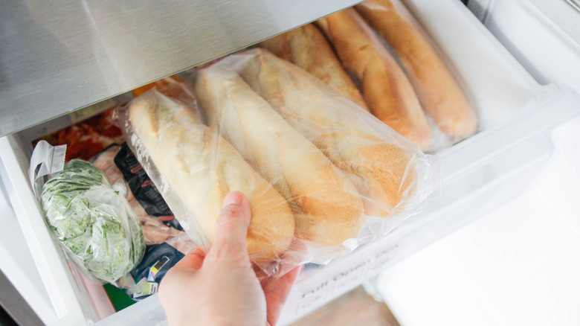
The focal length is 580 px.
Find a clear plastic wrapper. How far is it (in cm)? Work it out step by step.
Position in the image: (276, 158)
Opposite edges: (120, 112), (421, 203)
Apparent size = sqrt((421 - 120)^2 + (203 - 112)^2) = 314 px
Actual size: about 28.2 cm
Distance from the camera = focal length * actual size / apparent size = 580 * 28.2 / 314 = 52.1 cm
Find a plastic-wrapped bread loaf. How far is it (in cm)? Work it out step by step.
Position in the image: (336, 131)
Opposite edges: (242, 52), (412, 195)
Apparent size = sqrt((412 - 242)^2 + (195 - 52)^2) = 222 px
Actual size: about 20.1 cm
Distance from the camera = focal length * actual size / apparent size = 580 * 20.1 / 222 = 52.5 cm
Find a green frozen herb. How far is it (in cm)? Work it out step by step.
Position in the image: (93, 221)
Opposite edges: (60, 172), (126, 273)
Apparent size = sqrt((126 - 60)^2 + (273 - 172)^2) = 121 px
Actual size: about 10.8 cm
Distance from the camera = focal length * actual size / apparent size = 580 * 10.8 / 121 = 51.8 cm
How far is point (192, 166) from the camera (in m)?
0.521
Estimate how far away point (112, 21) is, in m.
0.393
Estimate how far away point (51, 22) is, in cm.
37.7
